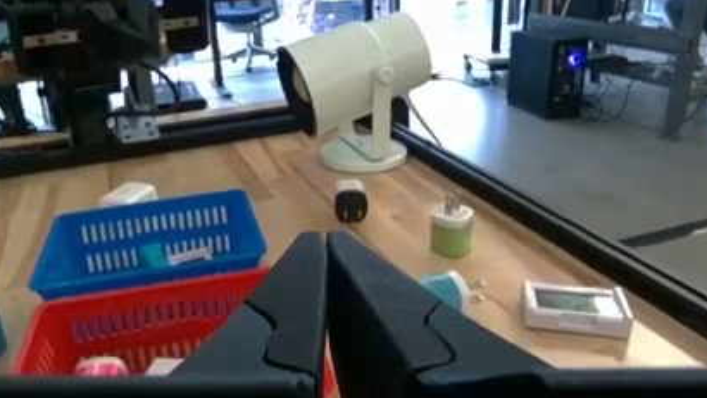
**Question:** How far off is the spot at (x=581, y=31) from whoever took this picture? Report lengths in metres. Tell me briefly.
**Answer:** Around 3.31 m.

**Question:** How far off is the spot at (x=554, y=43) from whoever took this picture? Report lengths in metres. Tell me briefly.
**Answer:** Around 3.22 m.

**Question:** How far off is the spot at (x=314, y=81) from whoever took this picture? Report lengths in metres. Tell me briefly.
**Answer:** Around 0.59 m.

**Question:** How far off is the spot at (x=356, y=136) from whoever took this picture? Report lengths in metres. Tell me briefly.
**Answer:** Around 0.68 m.

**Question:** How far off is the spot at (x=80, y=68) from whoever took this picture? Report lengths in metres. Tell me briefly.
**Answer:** Around 0.50 m.

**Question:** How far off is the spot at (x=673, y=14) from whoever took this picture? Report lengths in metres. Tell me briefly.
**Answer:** Around 3.14 m.

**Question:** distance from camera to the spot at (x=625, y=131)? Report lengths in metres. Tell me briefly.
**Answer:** 3.13 m from the camera.

